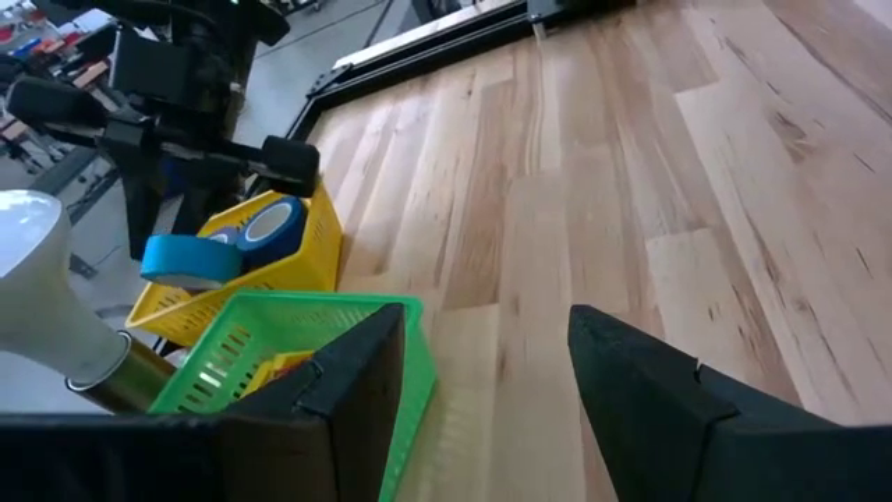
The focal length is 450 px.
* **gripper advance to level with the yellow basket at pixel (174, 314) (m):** 0.18
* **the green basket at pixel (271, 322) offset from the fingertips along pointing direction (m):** 0.17
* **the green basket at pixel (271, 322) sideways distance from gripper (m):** left by 0.13
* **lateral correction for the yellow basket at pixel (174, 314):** left
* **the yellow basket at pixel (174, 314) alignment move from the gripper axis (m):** left by 0.20, then down by 0.09
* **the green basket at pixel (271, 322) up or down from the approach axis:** down
